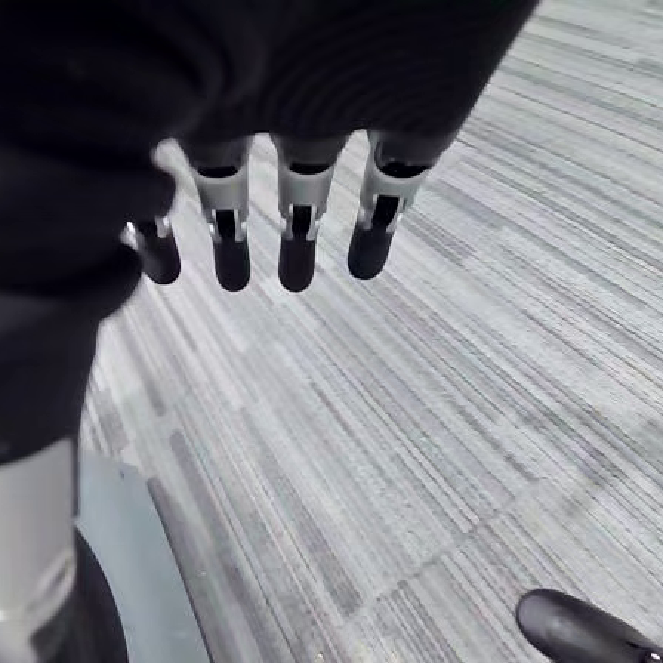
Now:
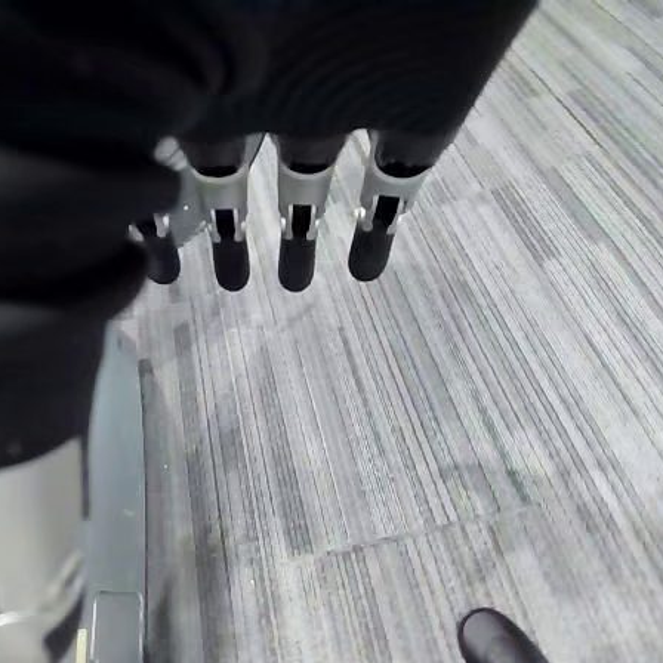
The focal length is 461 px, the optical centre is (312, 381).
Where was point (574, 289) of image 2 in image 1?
on the gripper
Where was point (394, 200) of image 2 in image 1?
on the gripper
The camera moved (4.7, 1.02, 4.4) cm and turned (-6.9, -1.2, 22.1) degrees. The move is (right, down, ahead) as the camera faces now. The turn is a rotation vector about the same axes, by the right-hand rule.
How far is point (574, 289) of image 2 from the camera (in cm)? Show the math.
Same point in image 1: it moves with the camera, so can't triangulate
Estimated depth ≈ 6.0 cm
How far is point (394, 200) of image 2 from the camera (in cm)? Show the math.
Same point in image 1: it moves with the camera, so can't triangulate
Estimated depth ≈ 15.0 cm
